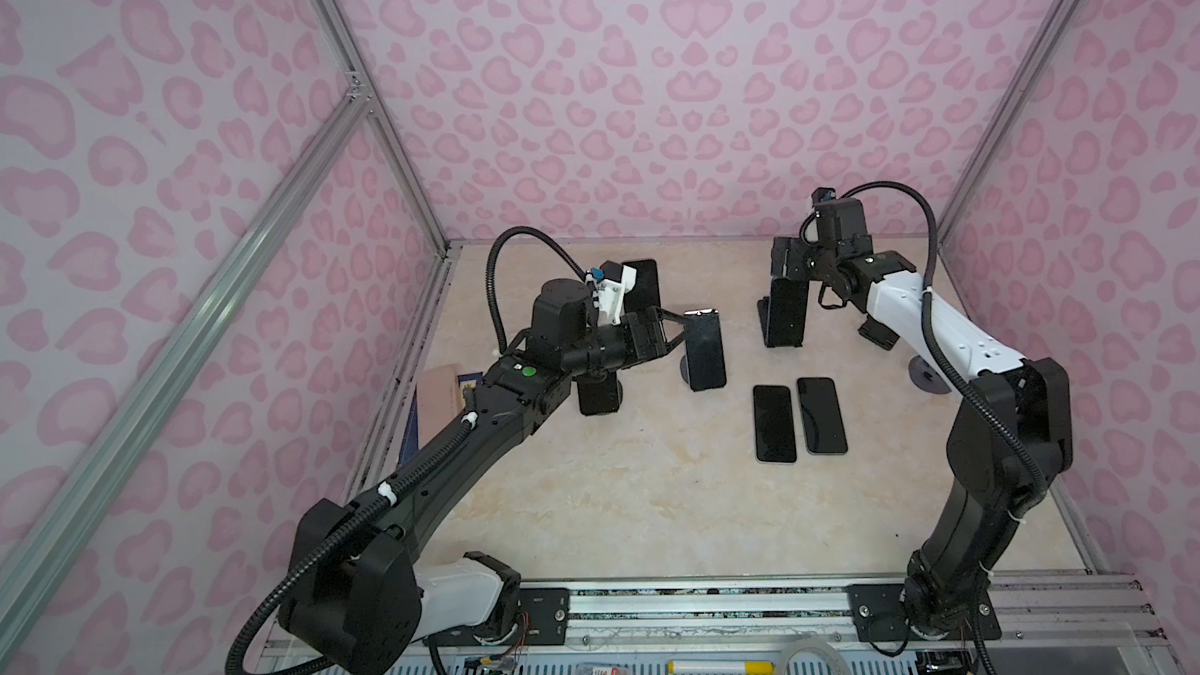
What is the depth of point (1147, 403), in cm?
76.1
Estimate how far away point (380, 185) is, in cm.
102.5
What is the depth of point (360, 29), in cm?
88.6
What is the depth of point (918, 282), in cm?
62.7
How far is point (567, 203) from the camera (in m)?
1.177
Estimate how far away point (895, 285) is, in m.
0.626
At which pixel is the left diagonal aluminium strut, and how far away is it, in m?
(362, 97), 0.913 m
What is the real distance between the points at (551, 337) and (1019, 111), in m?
0.966
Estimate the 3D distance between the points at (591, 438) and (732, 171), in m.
0.616
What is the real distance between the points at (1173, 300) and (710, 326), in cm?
66.5
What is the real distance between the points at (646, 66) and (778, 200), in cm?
42.7
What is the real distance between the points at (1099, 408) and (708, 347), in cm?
64.1
